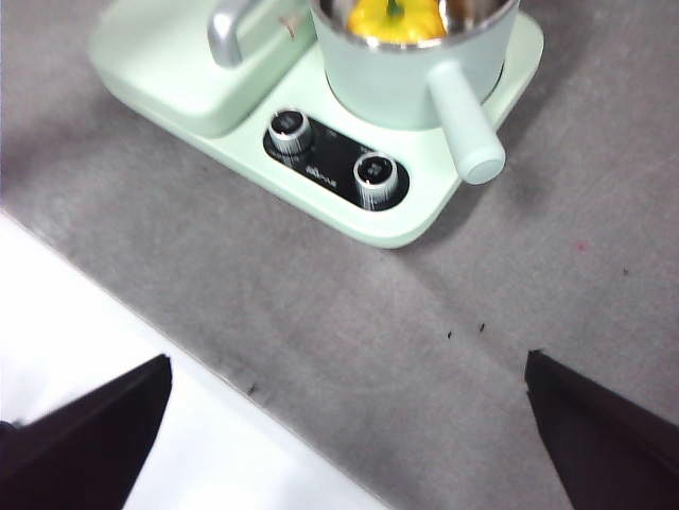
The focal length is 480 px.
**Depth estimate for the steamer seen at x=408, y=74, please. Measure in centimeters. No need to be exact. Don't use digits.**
thirty-four centimetres

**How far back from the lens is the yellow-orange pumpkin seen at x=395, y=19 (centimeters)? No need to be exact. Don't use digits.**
thirty-seven centimetres

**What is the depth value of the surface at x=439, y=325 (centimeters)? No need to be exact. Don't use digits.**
thirty-eight centimetres

